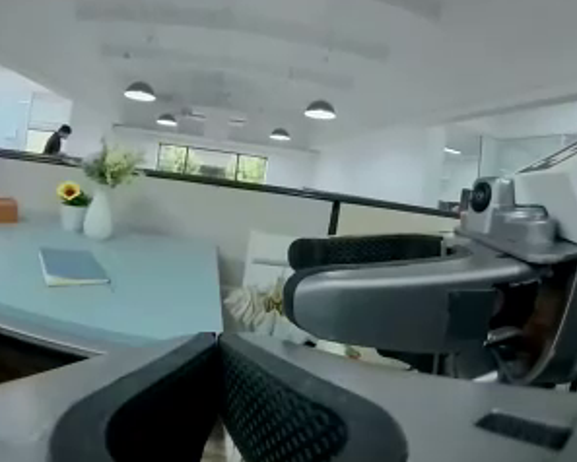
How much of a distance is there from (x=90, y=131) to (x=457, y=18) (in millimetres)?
6390

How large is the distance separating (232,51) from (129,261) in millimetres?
4862

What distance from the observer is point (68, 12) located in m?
2.862

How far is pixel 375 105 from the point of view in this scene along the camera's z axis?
16.174 ft

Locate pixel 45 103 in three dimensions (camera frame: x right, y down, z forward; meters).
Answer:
(-4.654, -2.452, 4.109)

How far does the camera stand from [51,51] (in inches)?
116.30

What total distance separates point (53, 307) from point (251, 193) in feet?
3.054

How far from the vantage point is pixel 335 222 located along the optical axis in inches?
54.67

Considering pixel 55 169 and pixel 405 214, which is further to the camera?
pixel 405 214

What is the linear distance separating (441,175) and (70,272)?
5.027 metres

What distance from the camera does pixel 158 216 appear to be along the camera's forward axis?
3.813 ft

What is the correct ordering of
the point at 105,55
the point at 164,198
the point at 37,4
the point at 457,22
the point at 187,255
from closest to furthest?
the point at 187,255 → the point at 164,198 → the point at 37,4 → the point at 457,22 → the point at 105,55

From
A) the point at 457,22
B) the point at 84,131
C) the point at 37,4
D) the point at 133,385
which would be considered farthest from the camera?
the point at 84,131

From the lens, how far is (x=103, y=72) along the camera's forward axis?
423.5 cm

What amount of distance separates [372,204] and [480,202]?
130.9 centimetres

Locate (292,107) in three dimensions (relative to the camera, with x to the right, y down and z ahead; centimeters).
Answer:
(14.4, -235.2, 541.4)

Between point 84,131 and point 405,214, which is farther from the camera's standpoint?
point 84,131

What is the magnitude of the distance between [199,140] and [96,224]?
199.22 inches

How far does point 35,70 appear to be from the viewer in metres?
2.822

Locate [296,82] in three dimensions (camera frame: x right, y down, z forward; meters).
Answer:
(0.238, -2.722, 5.092)

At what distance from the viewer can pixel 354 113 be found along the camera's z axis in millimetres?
5189

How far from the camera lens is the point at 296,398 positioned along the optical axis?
73mm
